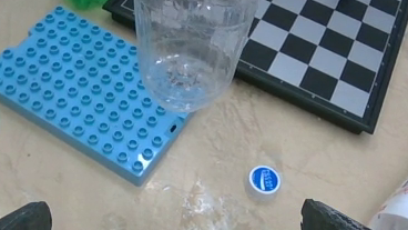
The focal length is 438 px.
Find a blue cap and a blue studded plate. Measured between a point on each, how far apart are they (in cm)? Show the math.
Blue cap: at (263, 180), depth ≈ 39.6 cm
Blue studded plate: at (81, 96), depth ≈ 40.9 cm
Difference across the image ≈ 18.5 cm
Depth difference = 40.9 - 39.6 = 1.3 cm
Straight-line distance = sqrt(difference across the image^2 + depth difference^2) = sqrt(18.5^2 + 1.3^2) = 18.5 cm
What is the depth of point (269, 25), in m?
0.493
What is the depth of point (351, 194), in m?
0.418
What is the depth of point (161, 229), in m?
0.376
